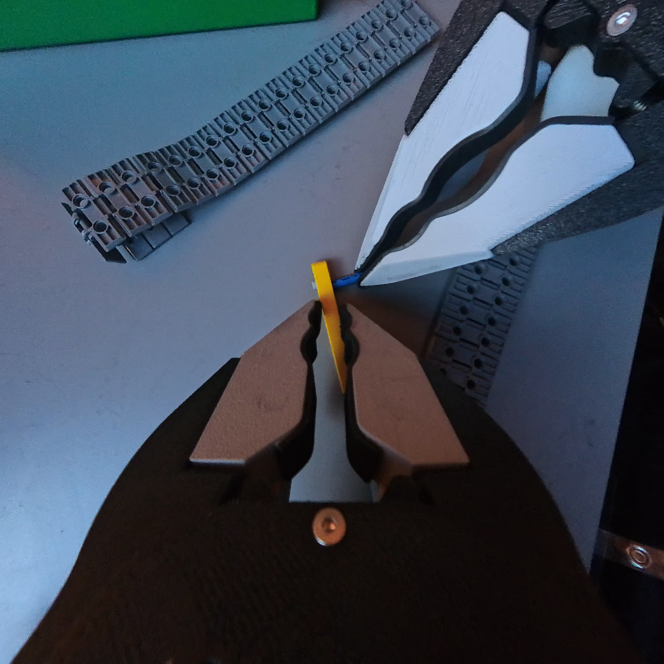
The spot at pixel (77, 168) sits 15.7 centimetres from the camera.
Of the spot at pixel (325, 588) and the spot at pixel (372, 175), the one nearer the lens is the spot at pixel (325, 588).
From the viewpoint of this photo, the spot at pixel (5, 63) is 16.2 centimetres away.
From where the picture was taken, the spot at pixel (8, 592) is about 13.3 centimetres away.
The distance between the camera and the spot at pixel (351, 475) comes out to 14.5 centimetres.
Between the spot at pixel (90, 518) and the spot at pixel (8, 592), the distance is 4.7 centimetres.
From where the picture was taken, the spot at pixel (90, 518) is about 13.8 centimetres away.
